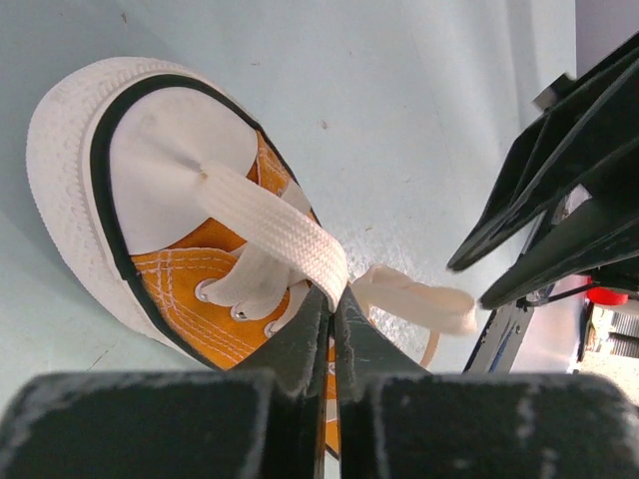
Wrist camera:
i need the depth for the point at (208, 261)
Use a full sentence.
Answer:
The depth of the point at (208, 261) is 136 mm.
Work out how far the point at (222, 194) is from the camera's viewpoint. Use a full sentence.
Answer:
The depth of the point at (222, 194) is 104 mm.
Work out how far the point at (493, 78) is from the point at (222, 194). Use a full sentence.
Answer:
The Euclidean distance from the point at (493, 78) to the point at (222, 194) measures 385 mm.
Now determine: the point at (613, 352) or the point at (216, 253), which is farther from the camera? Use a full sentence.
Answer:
Between the point at (613, 352) and the point at (216, 253), the greater distance from the camera belongs to the point at (613, 352).
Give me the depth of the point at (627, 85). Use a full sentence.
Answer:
The z-distance from the camera to the point at (627, 85) is 132 mm.
